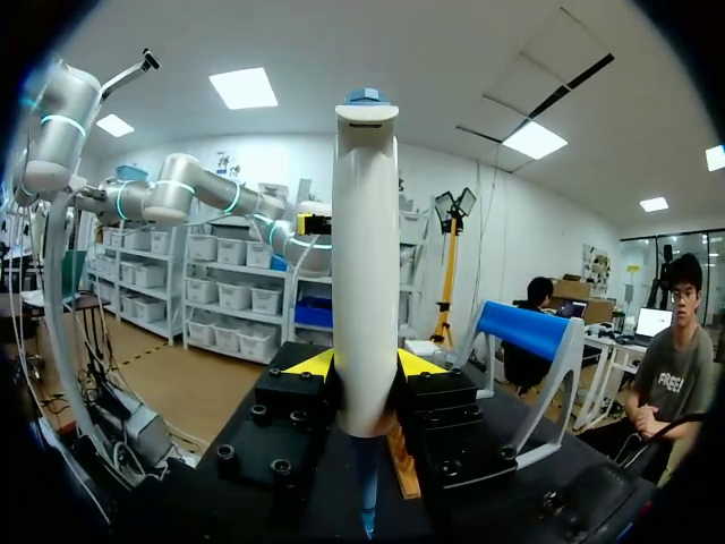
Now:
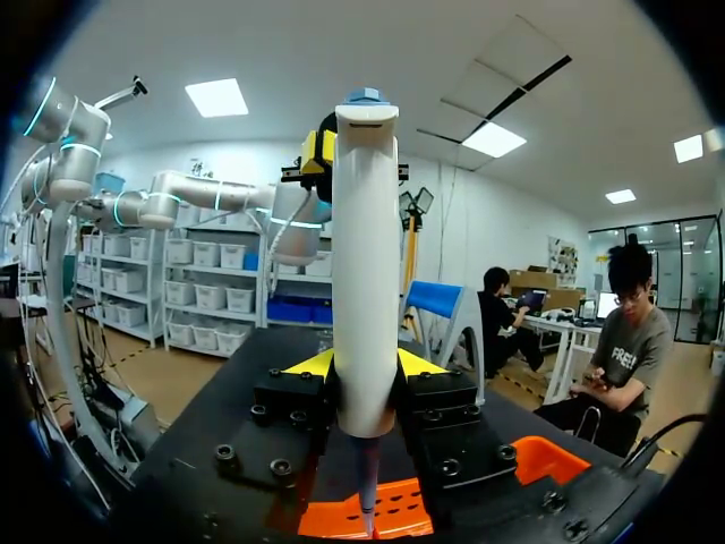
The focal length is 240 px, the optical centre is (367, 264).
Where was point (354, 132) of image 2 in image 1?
on the gripper
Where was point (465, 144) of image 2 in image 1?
[505, 144]
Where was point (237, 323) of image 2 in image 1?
[261, 325]
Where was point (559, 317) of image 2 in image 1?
[600, 333]
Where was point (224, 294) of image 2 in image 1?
[249, 294]
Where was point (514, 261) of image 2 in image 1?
[550, 269]
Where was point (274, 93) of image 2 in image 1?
[306, 83]
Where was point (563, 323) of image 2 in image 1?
[604, 339]
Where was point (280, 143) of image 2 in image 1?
[312, 137]
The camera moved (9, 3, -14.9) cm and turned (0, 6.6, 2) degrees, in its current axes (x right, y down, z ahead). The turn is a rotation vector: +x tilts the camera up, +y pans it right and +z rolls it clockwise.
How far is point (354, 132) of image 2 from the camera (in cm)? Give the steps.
Same point in image 1: it moves with the camera, so can't triangulate
Depth ≈ 7.5 cm
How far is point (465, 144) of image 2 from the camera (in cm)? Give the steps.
Same point in image 1: (505, 144)
Lens distortion: too large to triangulate
Depth ≈ 243.1 cm
